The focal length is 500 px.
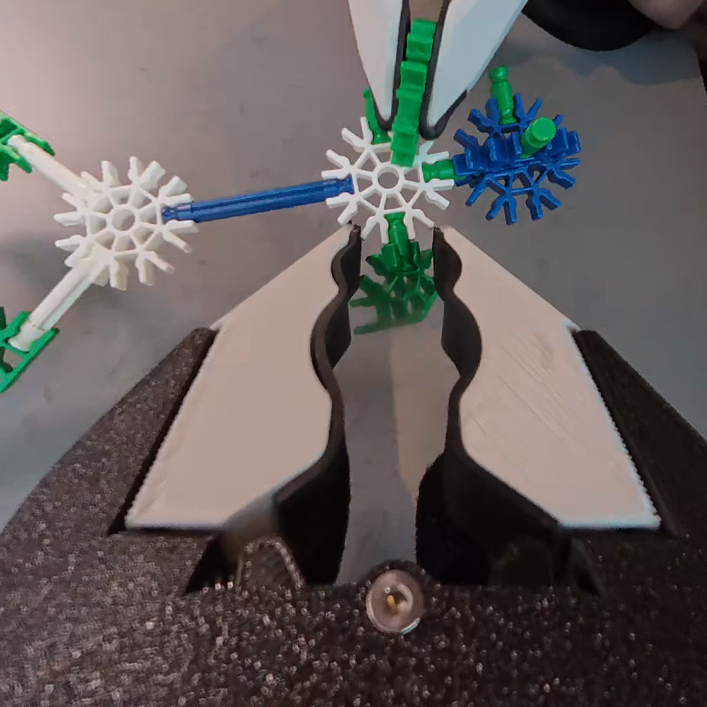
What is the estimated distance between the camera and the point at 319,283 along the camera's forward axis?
0.356ft

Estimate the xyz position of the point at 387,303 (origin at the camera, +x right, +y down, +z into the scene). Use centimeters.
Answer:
(1.1, -1.5, 14.0)

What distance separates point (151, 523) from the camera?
0.230 ft

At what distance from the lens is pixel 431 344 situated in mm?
189

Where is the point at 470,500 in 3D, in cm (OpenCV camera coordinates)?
(1.8, 2.1, 7.5)

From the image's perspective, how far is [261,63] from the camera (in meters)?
0.22

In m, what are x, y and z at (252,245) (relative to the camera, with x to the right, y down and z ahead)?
(-0.037, -0.043, 0.190)

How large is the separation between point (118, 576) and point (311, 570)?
10.2cm

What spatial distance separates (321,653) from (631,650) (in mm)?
30

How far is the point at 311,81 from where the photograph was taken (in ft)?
0.72

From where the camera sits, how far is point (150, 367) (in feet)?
0.56

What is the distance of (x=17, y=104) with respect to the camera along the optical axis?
0.631ft

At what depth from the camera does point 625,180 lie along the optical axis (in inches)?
9.20

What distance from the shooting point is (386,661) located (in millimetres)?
53

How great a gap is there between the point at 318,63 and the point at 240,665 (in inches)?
9.48
